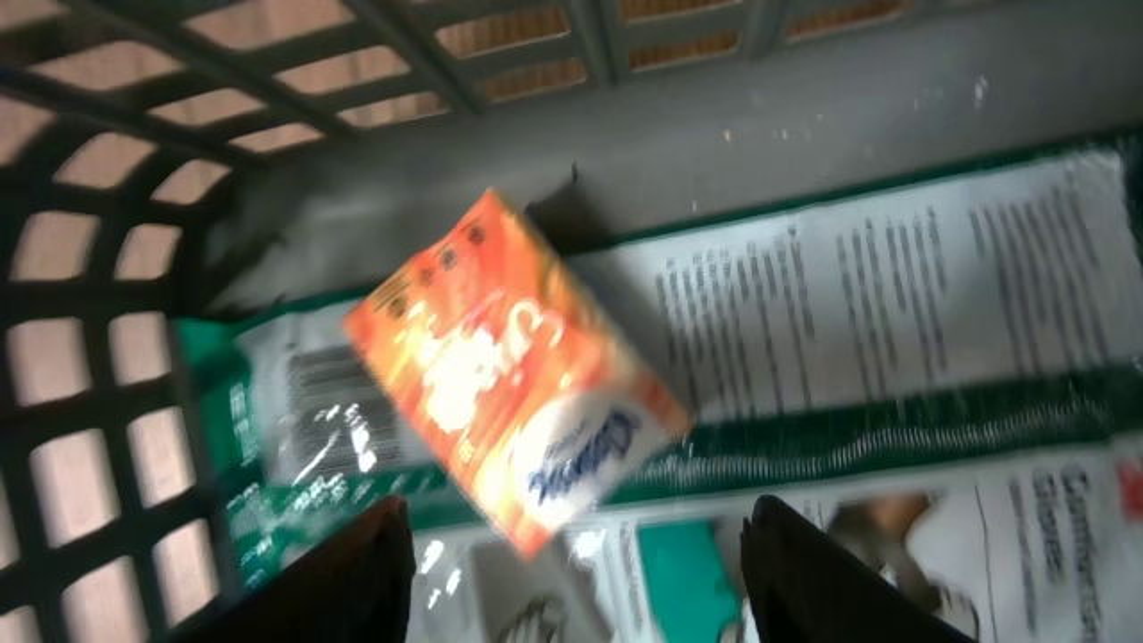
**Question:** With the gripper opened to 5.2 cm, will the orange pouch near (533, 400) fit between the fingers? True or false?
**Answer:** False.

